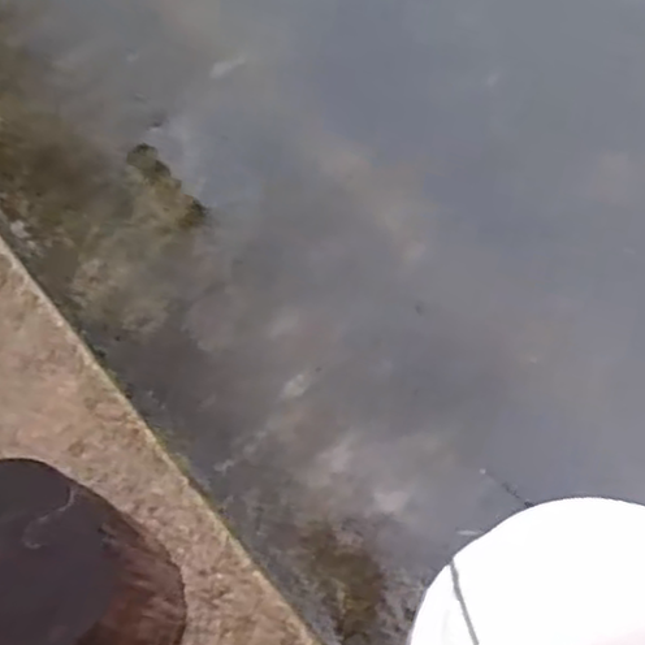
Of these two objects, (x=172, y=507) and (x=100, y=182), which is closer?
(x=172, y=507)

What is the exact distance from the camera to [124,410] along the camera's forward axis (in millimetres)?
1437

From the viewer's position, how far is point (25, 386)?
1535 mm

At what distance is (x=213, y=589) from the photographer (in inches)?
49.75

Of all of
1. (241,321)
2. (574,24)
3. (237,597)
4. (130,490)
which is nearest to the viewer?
(237,597)

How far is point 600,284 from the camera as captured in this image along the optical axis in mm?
1442

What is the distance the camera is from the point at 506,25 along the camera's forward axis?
1.901 m

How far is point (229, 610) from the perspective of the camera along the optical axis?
1.241 metres

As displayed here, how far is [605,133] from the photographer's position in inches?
66.85

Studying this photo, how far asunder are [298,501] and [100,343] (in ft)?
1.546

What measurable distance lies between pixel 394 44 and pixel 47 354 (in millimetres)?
892

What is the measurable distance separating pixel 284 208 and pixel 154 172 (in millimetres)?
264

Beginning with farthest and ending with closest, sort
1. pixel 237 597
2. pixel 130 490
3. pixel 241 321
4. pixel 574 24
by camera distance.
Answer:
1. pixel 574 24
2. pixel 241 321
3. pixel 130 490
4. pixel 237 597

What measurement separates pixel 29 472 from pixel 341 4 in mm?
1204

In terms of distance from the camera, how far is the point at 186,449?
1476 mm

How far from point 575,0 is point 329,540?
4.090ft

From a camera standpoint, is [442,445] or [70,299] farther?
[70,299]

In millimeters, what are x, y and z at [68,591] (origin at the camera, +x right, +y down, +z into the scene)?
(-302, 325, 1108)

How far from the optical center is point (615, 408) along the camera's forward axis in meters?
1.353

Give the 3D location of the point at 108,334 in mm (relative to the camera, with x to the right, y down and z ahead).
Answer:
(-359, 32, 1658)

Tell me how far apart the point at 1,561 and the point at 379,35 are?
4.084 ft

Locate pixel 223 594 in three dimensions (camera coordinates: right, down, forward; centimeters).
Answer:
(-13.9, 38.1, 125.5)

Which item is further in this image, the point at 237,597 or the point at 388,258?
the point at 388,258
